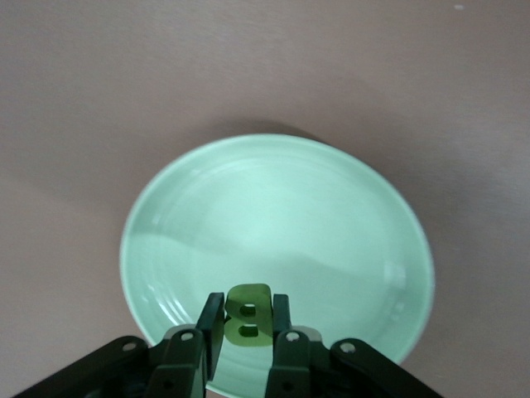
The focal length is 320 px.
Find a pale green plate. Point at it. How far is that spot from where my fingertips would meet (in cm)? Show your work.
Where the fingertips would meet: at (247, 324), depth ~ 16.4 cm
Pale green plate: at (284, 211), depth ~ 21.2 cm
Forward = object depth - fingertip depth = 21.2 - 16.4 = 4.8 cm
Right of the fingertips ~ 2.1 cm
Down from the fingertips ~ -5.6 cm
Total distance = sqrt(forward**2 + right**2 + down**2) = sqrt(4.8**2 + 2.1**2 + (-5.6)**2) = 7.7 cm
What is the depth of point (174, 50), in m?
0.191
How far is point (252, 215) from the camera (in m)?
0.216
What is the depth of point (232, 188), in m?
0.211
